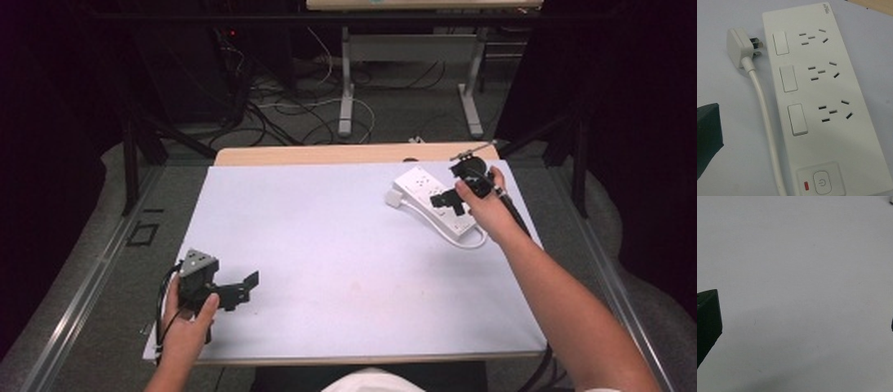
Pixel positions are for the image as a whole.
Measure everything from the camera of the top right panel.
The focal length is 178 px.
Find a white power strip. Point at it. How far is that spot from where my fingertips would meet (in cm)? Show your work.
Where the fingertips would meet: pixel (804, 111), depth ≈ 11.2 cm
White power strip: pixel (822, 98), depth ≈ 17.5 cm
Forward = object depth - fingertip depth = 17.5 - 11.2 = 6.3 cm
Right of the fingertips ≈ 2.3 cm
Down from the fingertips ≈ -0.8 cm
Straight-line distance = √(forward² + right² + down²) = √(6.3² + 2.3² + (-0.8)²) = 6.8 cm
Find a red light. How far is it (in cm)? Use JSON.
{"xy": [806, 186], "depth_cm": 14.8}
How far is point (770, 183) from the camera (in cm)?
17.3
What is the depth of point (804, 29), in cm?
20.3
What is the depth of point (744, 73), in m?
0.213
